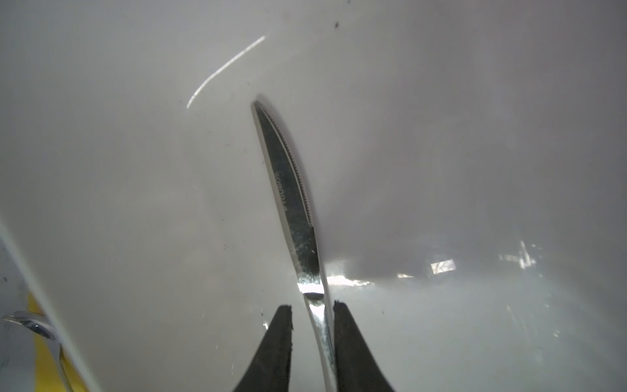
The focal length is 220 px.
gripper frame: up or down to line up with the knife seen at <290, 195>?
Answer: Up.
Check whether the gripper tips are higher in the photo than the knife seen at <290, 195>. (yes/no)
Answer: No.
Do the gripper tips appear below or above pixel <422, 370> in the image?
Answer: Above.
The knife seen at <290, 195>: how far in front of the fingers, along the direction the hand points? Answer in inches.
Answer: 1.2 inches.
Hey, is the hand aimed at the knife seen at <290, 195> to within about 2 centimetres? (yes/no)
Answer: No.
